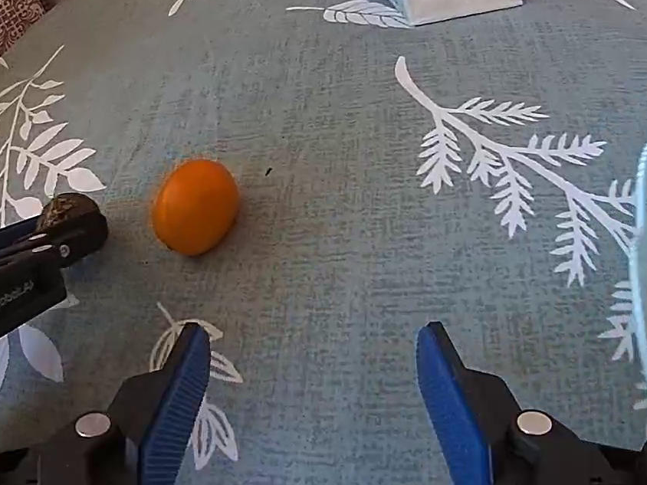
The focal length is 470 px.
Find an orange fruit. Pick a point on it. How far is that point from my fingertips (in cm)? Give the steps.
Where the fingertips would meet: at (312, 346), depth ~ 12.9 cm
Orange fruit: at (197, 199), depth ~ 19.9 cm
Ahead = object depth - fingertip depth = 19.9 - 12.9 = 7.0 cm
Right of the fingertips ~ -4.9 cm
Down from the fingertips ~ -4.4 cm
Straight-line distance = sqrt(ahead**2 + right**2 + down**2) = sqrt(7.0**2 + (-4.9)**2 + (-4.4)**2) = 9.6 cm
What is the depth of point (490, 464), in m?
0.068
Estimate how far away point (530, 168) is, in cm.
19.8
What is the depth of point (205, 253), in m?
0.211
